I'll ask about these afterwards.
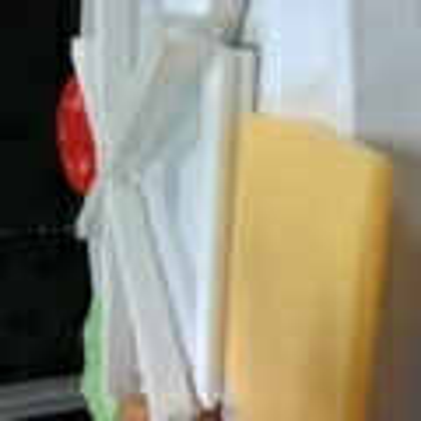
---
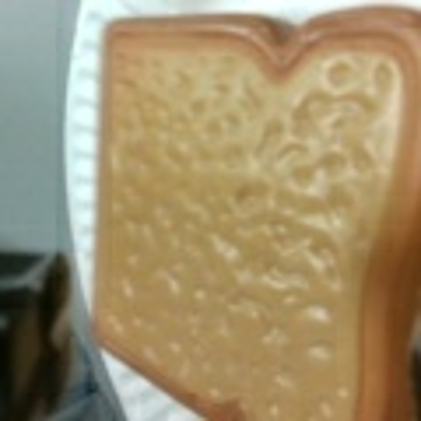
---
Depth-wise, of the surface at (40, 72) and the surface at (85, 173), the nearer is the surface at (85, 173).
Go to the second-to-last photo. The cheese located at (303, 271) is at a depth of 7 cm.
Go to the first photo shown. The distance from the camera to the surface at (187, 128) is 14 cm.
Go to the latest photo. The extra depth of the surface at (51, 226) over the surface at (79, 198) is 6 cm.
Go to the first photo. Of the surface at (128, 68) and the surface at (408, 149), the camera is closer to the surface at (408, 149).
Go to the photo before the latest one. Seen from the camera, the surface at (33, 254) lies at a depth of 66 cm.
